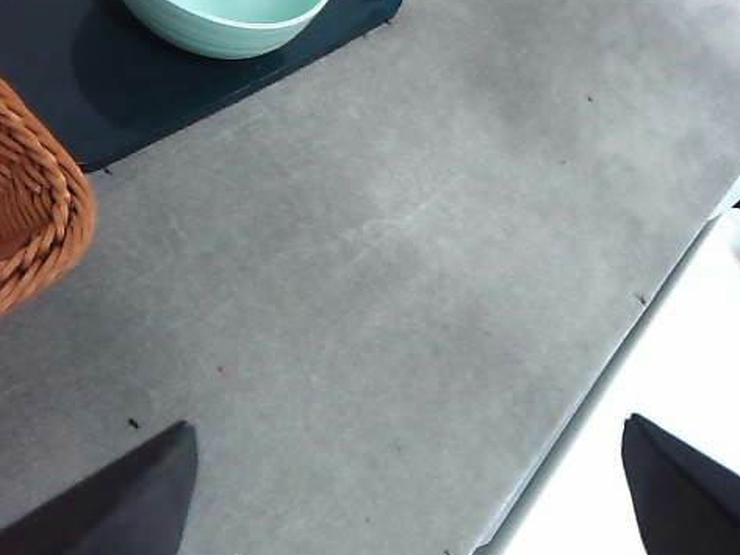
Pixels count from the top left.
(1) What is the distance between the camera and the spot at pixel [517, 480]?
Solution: Estimated at 37.0 cm.
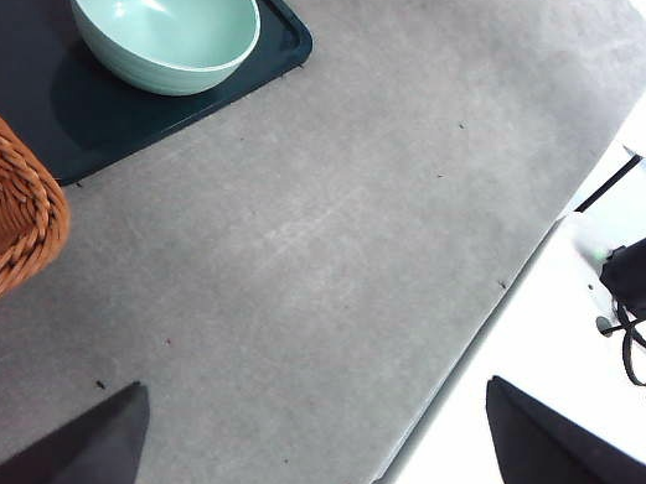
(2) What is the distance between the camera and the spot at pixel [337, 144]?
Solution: Estimated at 45.6 cm.
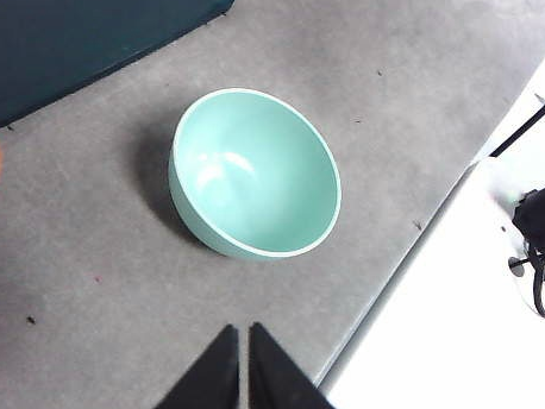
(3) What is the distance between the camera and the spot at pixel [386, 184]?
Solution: Estimated at 47.9 cm.
